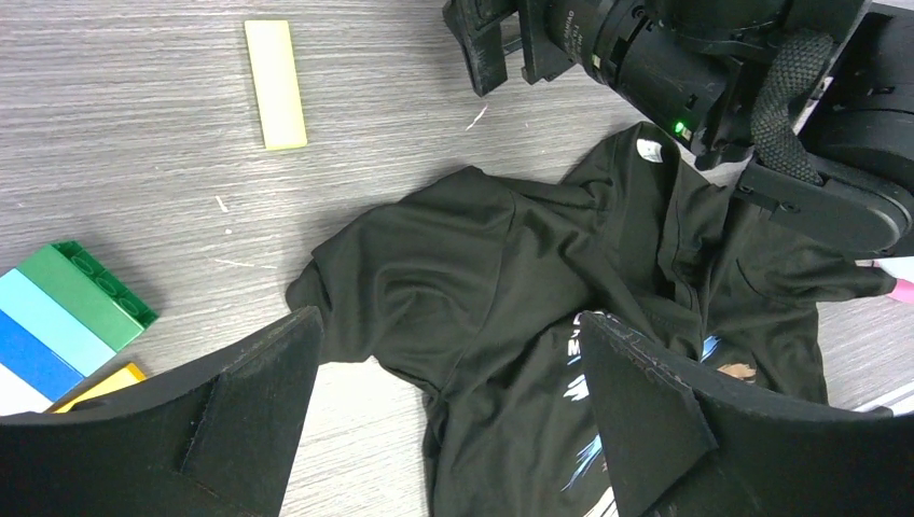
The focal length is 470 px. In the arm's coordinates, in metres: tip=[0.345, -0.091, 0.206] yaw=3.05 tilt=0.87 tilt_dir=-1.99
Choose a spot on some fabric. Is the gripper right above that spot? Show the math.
Fabric: pixel (452, 284)
Where the gripper would land: (365, 275)
Gap right in the image ≈ 0.063 m
Gap up in the image ≈ -0.010 m
Image right, in the arm's axes = (cos(yaw), sin(yaw)) = (cos(3.05), sin(3.05)) = (-0.996, 0.091)
Image up, in the arm's axes = (-sin(yaw), cos(yaw)) = (-0.091, -0.996)
Move = gap right * image right + gap up * image up = 0.063 * (-0.996, 0.091) + (-0.010) * (-0.091, -0.996) = (-0.062, 0.016) m
New position = tip + move = (0.345, -0.091) + (-0.062, 0.016) = (0.283, -0.075) m
Distance to move = sqrt((-0.062)^2 + 0.016^2) = 0.064 m
Lined up (within 0.02 m)? 0.064 >= 0.02, so no
